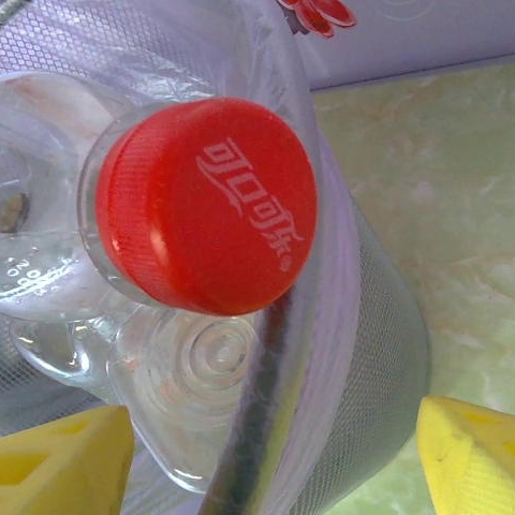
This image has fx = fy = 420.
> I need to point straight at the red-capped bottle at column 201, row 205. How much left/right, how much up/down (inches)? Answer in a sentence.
The move is 0 in left and 2 in up.
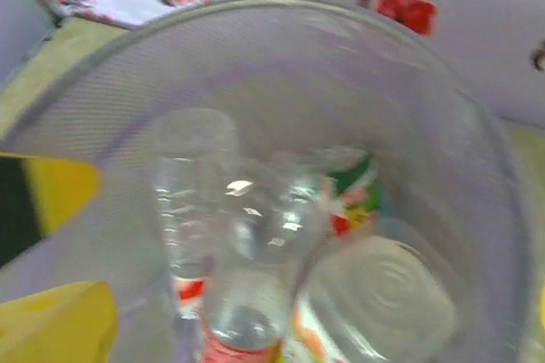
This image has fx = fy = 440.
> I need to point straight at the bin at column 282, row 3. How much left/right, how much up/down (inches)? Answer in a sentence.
The move is 1 in left and 1 in up.
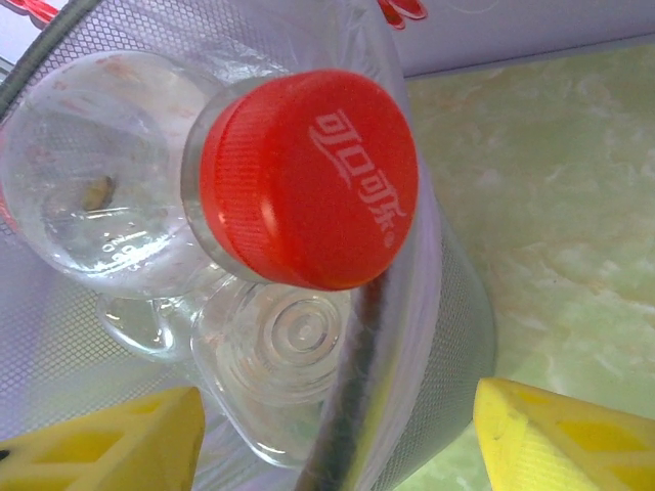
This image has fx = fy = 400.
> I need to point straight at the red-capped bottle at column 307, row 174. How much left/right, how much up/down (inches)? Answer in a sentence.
The move is 0 in left and 2 in up.
